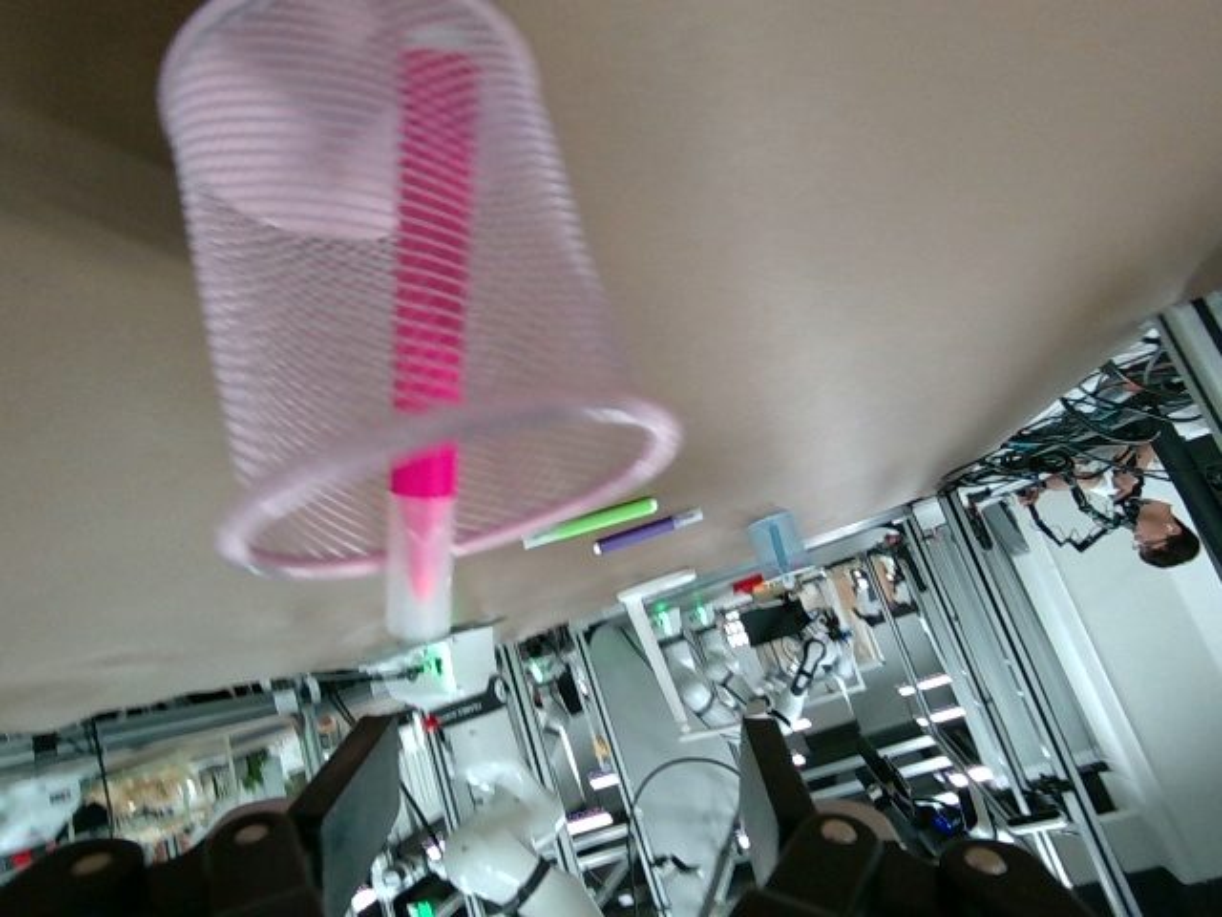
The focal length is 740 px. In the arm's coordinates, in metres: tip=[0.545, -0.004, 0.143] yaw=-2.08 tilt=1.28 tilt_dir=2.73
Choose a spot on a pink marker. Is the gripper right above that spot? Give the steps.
Pink marker: pixel (440, 75)
Spot straight below the gripper: (400, 186)
Error right in the picture ≈ 0.019 m
Error up in the picture ≈ 0.059 m
Picture right, in the arm's axes = (cos(yaw), sin(yaw)) = (cos(-2.08), sin(-2.08)) = (-0.487, -0.873)
Picture up, in the arm's axes = (-sin(yaw), cos(yaw)) = (0.873, -0.487)
Move = error right × picture right + error up × picture up = 0.019 × (-0.487, -0.873) + 0.059 × (0.873, -0.487) = (0.042, -0.045) m
Goal = tip + move = (0.545, -0.004) + (0.042, -0.045) = (0.587, -0.049) m
Length of the move = √(0.042² + (-0.045)²) = 0.062 m
Lined up (within 0.02 m)? 0.062 ≥ 0.02, so no
